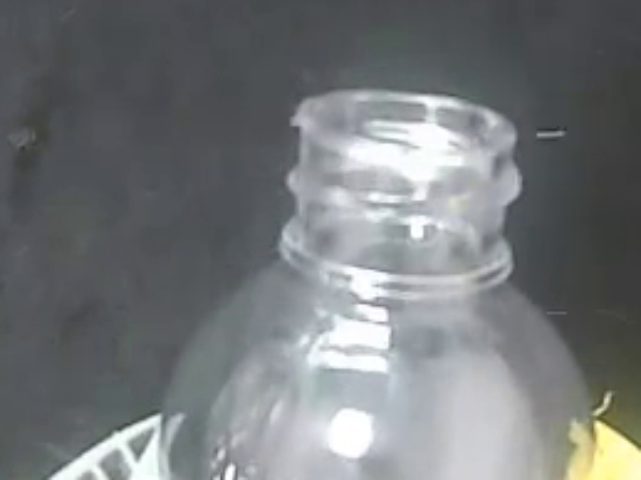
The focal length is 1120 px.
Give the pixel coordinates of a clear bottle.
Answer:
(389,352)

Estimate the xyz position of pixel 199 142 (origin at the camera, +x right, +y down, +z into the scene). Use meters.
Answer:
(-0.020, -0.016, 0.183)

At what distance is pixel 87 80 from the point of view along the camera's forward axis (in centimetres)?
18.4

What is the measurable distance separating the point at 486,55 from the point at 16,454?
0.341 feet

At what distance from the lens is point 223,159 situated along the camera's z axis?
183mm

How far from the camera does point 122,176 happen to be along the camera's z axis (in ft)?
0.609

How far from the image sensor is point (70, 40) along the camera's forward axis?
18.4 cm

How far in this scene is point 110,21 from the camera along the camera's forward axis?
182 millimetres

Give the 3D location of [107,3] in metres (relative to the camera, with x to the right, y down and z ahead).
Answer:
(-0.034, -0.038, 0.182)

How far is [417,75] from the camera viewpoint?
6.93 inches

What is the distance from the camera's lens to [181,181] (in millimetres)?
184

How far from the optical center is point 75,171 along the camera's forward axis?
0.612 ft

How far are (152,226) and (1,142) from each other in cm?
2.9
